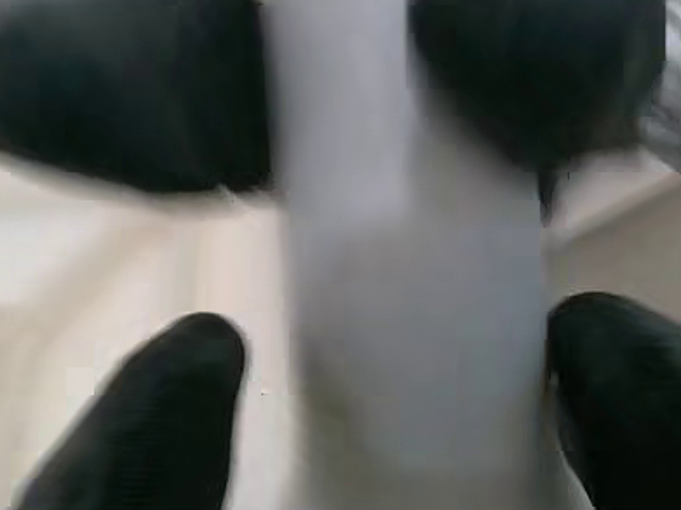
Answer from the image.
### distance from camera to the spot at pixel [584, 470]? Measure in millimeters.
84 mm

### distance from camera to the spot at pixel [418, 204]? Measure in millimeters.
79 mm

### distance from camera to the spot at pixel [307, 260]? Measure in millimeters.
84 mm

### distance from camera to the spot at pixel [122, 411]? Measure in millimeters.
74 mm

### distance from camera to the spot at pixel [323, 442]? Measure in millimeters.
89 mm

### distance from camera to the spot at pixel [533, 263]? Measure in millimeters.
86 mm

